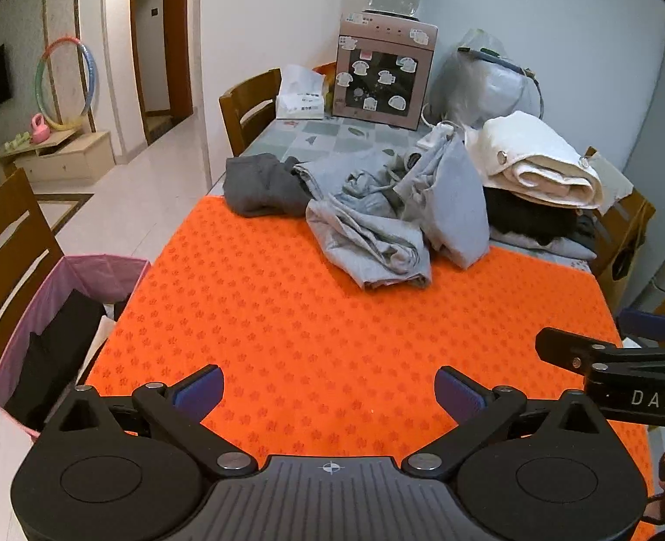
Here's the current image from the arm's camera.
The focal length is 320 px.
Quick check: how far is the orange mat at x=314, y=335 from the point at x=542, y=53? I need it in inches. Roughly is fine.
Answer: 48
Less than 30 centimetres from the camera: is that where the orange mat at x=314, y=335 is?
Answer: No.
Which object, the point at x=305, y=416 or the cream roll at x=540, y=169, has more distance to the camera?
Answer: cream roll at x=540, y=169
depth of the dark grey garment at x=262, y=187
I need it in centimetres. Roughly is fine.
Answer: 50
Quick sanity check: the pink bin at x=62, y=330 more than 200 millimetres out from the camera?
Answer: Yes.
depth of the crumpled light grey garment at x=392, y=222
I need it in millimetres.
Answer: 443
